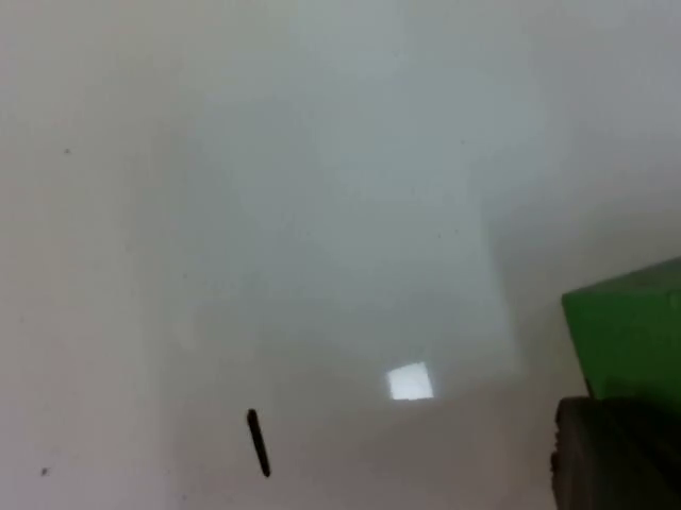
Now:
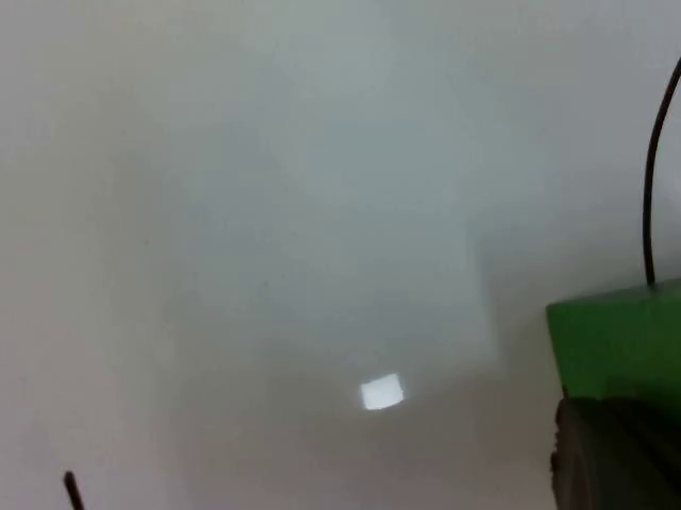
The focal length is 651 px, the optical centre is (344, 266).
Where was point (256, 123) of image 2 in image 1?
[417, 80]
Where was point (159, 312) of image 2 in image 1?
[320, 264]
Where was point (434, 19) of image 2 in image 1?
out of view
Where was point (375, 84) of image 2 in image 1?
[534, 45]
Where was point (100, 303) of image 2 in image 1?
[266, 252]
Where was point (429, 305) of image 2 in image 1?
[581, 272]
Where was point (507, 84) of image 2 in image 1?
[663, 52]
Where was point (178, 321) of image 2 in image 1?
[338, 274]
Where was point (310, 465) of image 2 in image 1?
[462, 425]
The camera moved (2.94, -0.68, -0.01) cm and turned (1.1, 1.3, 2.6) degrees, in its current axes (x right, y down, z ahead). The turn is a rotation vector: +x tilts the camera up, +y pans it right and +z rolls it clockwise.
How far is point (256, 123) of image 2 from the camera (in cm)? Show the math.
Same point in image 1: (417, 80)
Lens distortion: small
With the camera's turn undone = (417, 80) rotated by (-1.1, -1.3, -2.6) degrees = (394, 91)
Disparity in x = 394 - 256 = 138 px
Pixels from centre = 394 - 344 = 50 px
Depth = (focal length * move right - pixels from centre * move ahead) / disparity = (651 * 2.94 - 50 * (-0.01)) / 138 = (1913.94 - (-0.5)) / 138 = 1914.44 / 138 = 13.9 cm
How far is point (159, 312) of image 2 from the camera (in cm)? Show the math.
Same point in image 1: (320, 264)
Lens distortion: small
With the camera's turn undone = (320, 264) rotated by (-1.1, -1.3, -2.6) degrees = (305, 278)
Disparity in x = 305 - 159 = 146 px
Pixels from centre = 305 - 344 = -39 px
Depth = (focal length * move right - pixels from centre * move ahead) / disparity = (651 * 2.94 - (-39) * (-0.01)) / 146 = (1913.94 - 0.39) / 146 = 1913.55 / 146 = 13.1 cm
